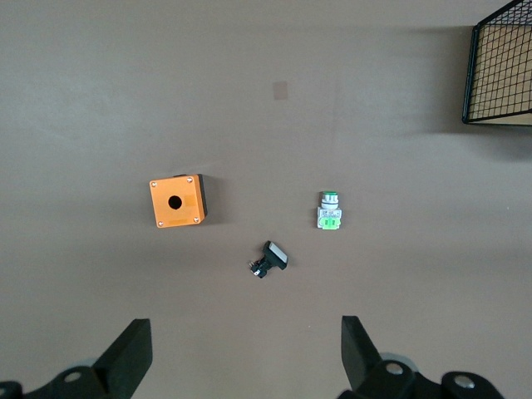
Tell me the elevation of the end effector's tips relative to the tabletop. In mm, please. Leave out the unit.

412

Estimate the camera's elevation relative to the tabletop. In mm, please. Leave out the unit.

565

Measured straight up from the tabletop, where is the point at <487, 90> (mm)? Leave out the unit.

29

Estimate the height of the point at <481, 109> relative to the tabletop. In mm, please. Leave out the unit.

24

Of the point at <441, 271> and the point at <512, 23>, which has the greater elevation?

point at <512, 23>

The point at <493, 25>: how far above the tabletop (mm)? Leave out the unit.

16

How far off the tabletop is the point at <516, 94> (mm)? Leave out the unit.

84

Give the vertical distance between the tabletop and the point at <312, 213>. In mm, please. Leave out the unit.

0

